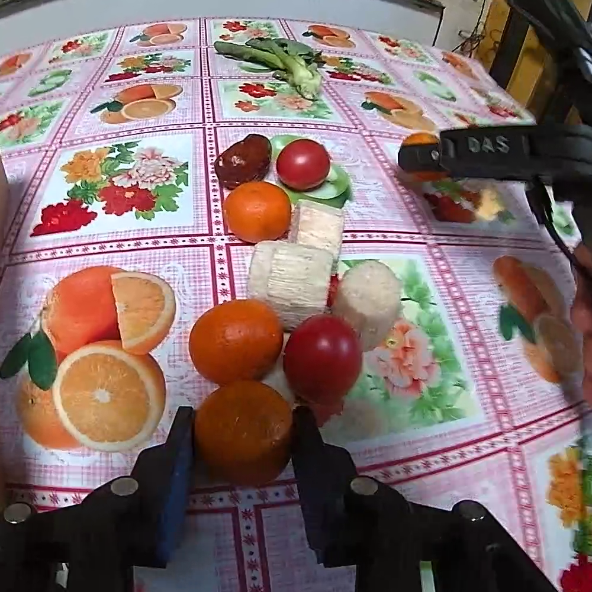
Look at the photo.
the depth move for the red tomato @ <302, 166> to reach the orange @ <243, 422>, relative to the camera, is closer
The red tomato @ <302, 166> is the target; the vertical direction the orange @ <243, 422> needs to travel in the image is up.
